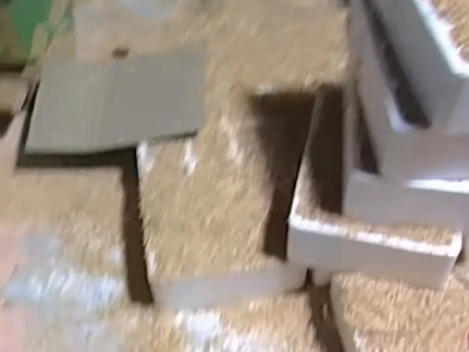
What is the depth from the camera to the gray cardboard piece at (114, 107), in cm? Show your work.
Opposite edges: (31, 113), (204, 93)
Real span parallel to the image plane: about 24.5 cm
Span in the image = sqrt((204 - 31)^2 + (113 - 93)^2) = 174 px
Focal length: about 630 px
Distance = focal length * real span / span in the image = 630 * 24.5 / 174 = 88.7 cm
